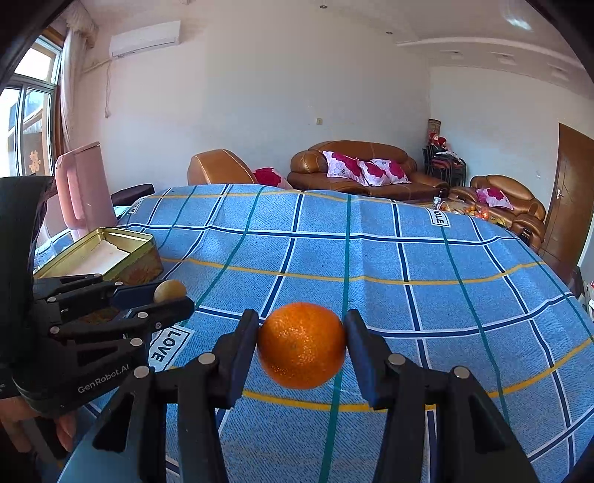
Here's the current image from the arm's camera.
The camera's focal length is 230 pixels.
Operator: Which lies at the greater depth: the spot at (462, 155) or the spot at (454, 395)?
Robot: The spot at (462, 155)
Operator: Estimate the distance between the camera and the spot at (279, 259).
Robot: Approx. 30.1cm
Operator: Camera-to-spot at (442, 247) range?
Robot: Approx. 28.7cm
Operator: Range to the spot at (215, 259)?
Robot: Approx. 30.2cm
Operator: Which of these two is further from the camera: the spot at (296, 250), the spot at (286, 377)?
Robot: The spot at (296, 250)
